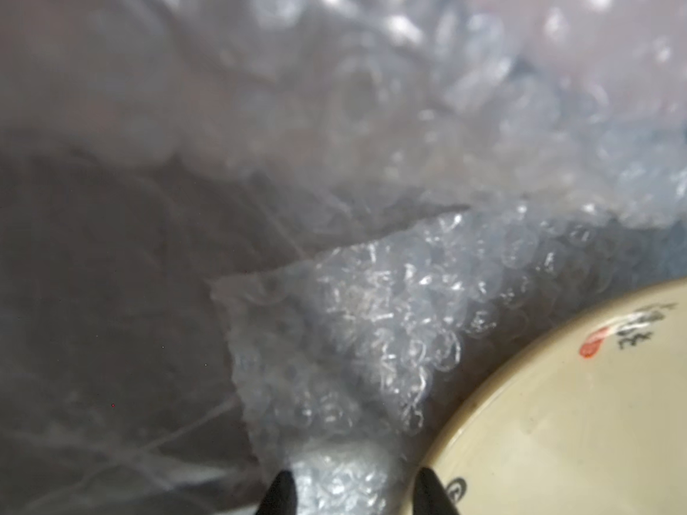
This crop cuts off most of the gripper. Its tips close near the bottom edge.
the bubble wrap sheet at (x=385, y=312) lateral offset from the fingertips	right by 6 mm
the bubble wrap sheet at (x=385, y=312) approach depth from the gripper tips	12 mm
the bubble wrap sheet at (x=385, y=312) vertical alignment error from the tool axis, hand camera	up by 40 mm
